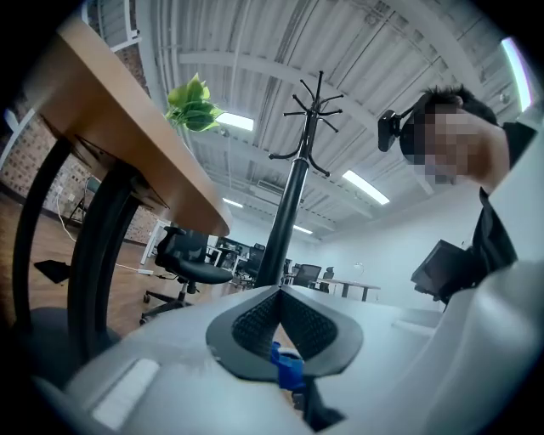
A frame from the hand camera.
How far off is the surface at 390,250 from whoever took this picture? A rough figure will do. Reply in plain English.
Looking through the camera, the surface at 390,250 is about 2.44 meters away.
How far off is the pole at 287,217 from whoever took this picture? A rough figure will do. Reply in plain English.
Looking through the camera, the pole at 287,217 is about 0.29 meters away.
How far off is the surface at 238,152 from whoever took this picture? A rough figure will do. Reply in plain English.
Looking through the camera, the surface at 238,152 is about 2.53 meters away.
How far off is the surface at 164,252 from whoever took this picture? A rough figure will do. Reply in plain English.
Looking through the camera, the surface at 164,252 is about 0.70 meters away.
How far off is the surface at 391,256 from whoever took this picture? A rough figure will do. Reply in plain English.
Looking through the camera, the surface at 391,256 is about 2.37 meters away.
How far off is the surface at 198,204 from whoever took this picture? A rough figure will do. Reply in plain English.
Looking through the camera, the surface at 198,204 is about 0.19 meters away.
